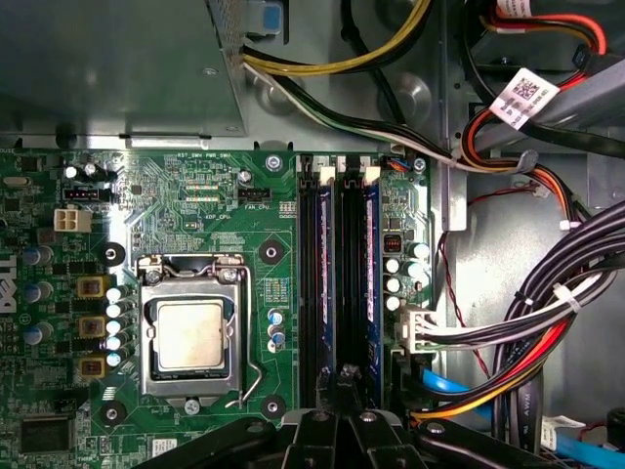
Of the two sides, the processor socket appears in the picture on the left.
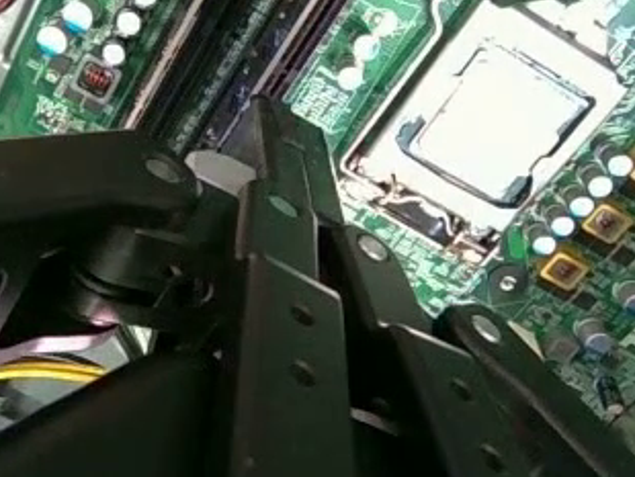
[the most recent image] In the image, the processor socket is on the right.
